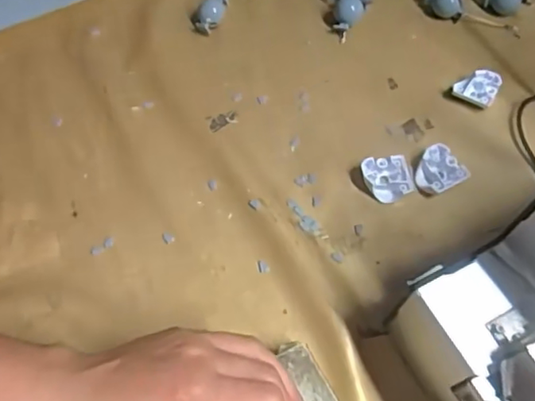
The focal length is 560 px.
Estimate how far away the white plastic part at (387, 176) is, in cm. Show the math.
Edge pixels: (362, 179), (413, 179)
Physical size: about 3.7 cm
Size in the image = 413 - 362 = 51 px
Depth = focal length * physical size / size in the image = 560 * 3.7 / 51 = 40.6 cm
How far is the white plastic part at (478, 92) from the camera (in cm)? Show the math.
Edge pixels: (449, 89), (500, 88)
Physical size: about 4.1 cm
Size in the image = sqrt((500 - 449)^2 + (89 - 88)^2) = 51 px
Depth = focal length * physical size / size in the image = 560 * 4.1 / 51 = 45.0 cm
